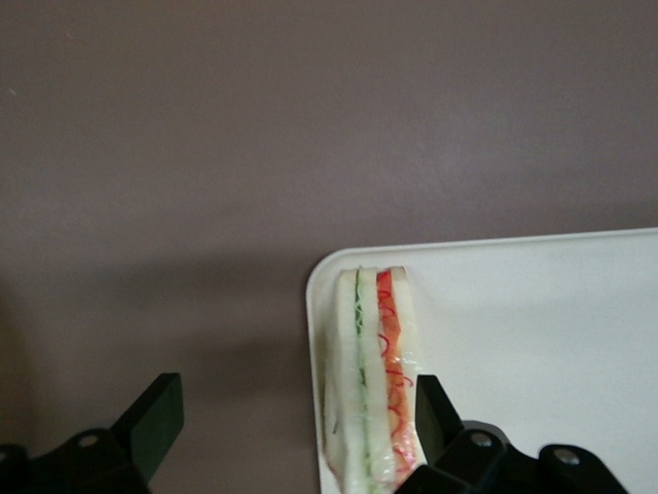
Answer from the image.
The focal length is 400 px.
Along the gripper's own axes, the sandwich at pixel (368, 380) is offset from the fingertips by 0.034 m to the right, 0.035 m down and 0.068 m forward.
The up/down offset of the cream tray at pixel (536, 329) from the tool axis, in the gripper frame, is 0.029 m down.
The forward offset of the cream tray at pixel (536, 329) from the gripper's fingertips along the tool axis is 0.135 m.
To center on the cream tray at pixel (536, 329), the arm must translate right.
